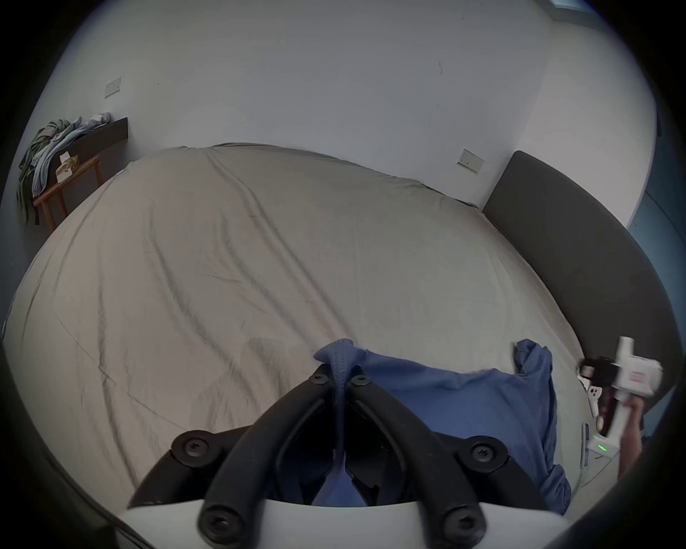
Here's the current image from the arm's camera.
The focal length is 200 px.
Which lies at the greater depth: the spot at (347, 257) or the spot at (259, 414)? Reply in plain English. Between the spot at (347, 257) and the spot at (259, 414), the object deeper in the scene is the spot at (347, 257).
Distance from camera: which is greater, the spot at (363, 179) or the spot at (466, 188)? Reply in plain English. Depth comparison of the spot at (363, 179) and the spot at (466, 188): the farther is the spot at (466, 188).
The spot at (434, 345) is less than 60 cm from camera, true? Yes.
Can you estimate how far the spot at (434, 345) is from the spot at (462, 291)? A rough figure will do. Reply in plain English. The Euclidean distance from the spot at (462, 291) to the spot at (434, 345) measures 19 cm.
What's the depth to the spot at (462, 291)? A rough figure will do. Reply in plain English. The camera's distance to the spot at (462, 291) comes out to 42 cm.
Work out how far the spot at (329, 332) is from the camera's viewpoint. A rough figure will do. Reply in plain English. The scene depth at the spot at (329, 332) is 27 cm.
What distance is there between the spot at (363, 179) and the spot at (329, 332)? A rough figure will do. Reply in plain English. The actual distance between the spot at (363, 179) and the spot at (329, 332) is close to 69 cm.
